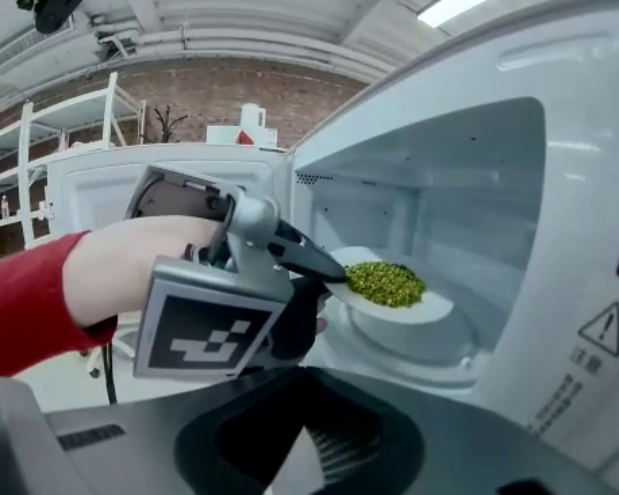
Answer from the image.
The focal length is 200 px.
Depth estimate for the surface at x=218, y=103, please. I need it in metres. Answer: The surface at x=218, y=103 sits about 1.71 meters away.
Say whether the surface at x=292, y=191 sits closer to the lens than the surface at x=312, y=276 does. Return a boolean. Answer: False
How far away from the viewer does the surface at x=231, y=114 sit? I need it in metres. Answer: The camera is 1.78 meters from the surface at x=231, y=114.
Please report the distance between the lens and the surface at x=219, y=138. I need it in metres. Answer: It's roughly 1.32 meters from the lens.
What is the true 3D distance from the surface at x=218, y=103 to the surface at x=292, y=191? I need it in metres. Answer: It comes to 2.10 meters.
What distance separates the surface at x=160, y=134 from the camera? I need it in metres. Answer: I'd say 1.62 meters.
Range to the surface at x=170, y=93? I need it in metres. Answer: It's 1.54 meters away.
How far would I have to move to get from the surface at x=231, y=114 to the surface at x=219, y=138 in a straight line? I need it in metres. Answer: That's roughly 0.72 meters.
